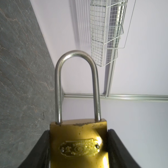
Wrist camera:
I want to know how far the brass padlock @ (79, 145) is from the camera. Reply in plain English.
About 3.5 inches from the camera.
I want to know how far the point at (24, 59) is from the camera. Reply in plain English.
About 13.9 inches from the camera.
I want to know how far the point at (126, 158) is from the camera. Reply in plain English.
About 2.6 inches from the camera.
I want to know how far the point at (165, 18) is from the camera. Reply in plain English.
About 17.2 inches from the camera.
